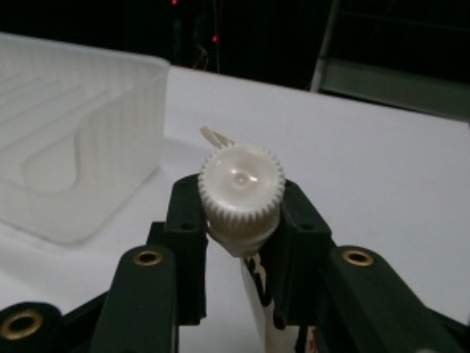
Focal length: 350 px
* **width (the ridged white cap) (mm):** 20
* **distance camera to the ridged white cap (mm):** 85
